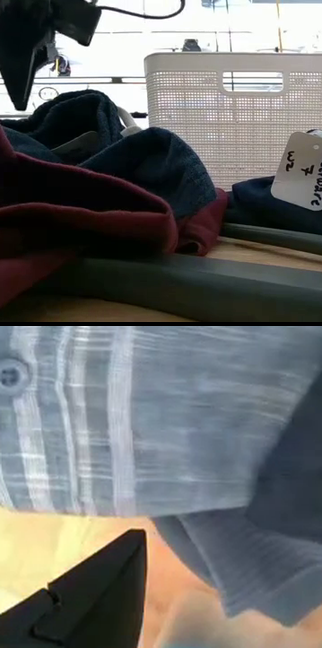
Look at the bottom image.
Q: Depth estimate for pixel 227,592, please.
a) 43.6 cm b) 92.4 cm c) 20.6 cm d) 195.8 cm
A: c
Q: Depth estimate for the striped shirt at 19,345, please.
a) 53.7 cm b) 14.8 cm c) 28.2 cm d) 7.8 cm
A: b
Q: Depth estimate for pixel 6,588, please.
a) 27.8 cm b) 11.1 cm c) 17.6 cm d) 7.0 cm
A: a
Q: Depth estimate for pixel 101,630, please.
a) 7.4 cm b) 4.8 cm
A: a
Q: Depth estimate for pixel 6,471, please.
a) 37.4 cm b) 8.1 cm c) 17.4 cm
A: c
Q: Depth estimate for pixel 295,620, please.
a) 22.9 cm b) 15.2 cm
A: a
